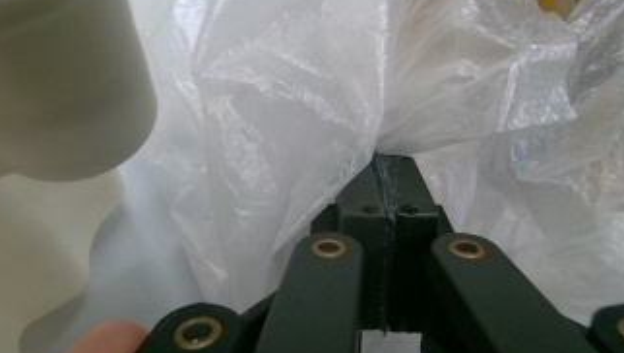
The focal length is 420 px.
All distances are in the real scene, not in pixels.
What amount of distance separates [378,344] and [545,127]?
7.4cm

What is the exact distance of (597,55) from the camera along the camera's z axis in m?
0.13

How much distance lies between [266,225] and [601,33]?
0.12m

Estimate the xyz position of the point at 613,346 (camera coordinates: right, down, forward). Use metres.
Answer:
(0.037, 0.021, 0.050)

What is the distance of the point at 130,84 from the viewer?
0.151ft

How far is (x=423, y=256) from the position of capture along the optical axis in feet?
0.26

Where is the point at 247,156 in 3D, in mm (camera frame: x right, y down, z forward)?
(-15, -5, 96)

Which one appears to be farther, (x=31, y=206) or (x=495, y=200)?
(x=495, y=200)

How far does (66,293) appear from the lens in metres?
0.09

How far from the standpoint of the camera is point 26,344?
91mm

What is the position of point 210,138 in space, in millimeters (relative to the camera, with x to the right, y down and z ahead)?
(-23, -9, 99)

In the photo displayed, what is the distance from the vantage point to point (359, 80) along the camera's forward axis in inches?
3.94

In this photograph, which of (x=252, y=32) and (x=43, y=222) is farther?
(x=252, y=32)

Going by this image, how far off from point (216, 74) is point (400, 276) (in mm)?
65

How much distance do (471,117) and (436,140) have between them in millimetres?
11

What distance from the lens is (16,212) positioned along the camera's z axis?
0.205 ft

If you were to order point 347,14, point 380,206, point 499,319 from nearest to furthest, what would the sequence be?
point 499,319
point 380,206
point 347,14

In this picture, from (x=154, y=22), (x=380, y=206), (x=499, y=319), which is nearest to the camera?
(x=499, y=319)

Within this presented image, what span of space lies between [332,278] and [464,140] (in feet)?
0.20

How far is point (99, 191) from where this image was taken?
95 millimetres

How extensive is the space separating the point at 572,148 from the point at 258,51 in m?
0.09

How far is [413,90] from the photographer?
104 mm

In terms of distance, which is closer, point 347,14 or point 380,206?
point 380,206
